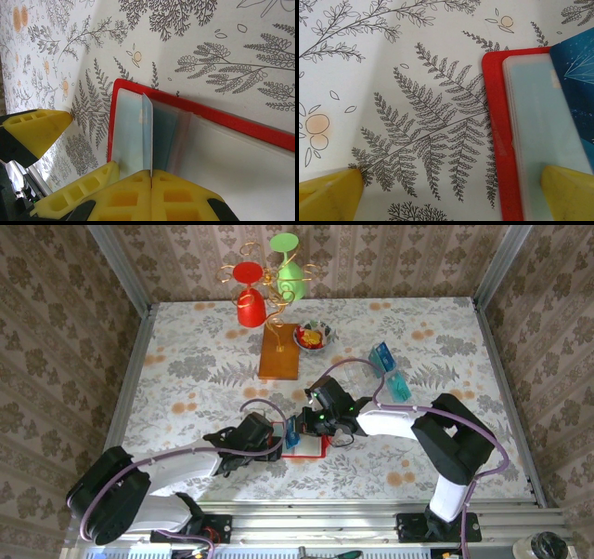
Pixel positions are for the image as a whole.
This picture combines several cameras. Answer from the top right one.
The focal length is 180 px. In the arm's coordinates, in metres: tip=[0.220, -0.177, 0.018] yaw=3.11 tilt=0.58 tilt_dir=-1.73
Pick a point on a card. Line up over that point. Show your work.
Card: pixel (575, 87)
Where the gripper would land: (450, 173)
Error right in the image ≈ 0.068 m
Error up in the image ≈ 0.045 m
Image right, in the arm's axes = (cos(yaw), sin(yaw)) = (cos(3.11), sin(3.11)) = (-1.000, 0.032)
Image up, in the arm's axes = (-sin(yaw), cos(yaw)) = (-0.032, -1.000)
Move = error right * image right + error up * image up = 0.068 * (-1.000, 0.032) + 0.045 * (-0.032, -1.000) = (-0.069, -0.043) m
Target = tip + move = (0.220, -0.177) + (-0.069, -0.043) = (0.151, -0.220) m
Distance to move = sqrt((-0.069)^2 + (-0.043)^2) = 0.081 m
Lined up already (within 0.02 m)? 0.081 >= 0.02, so no
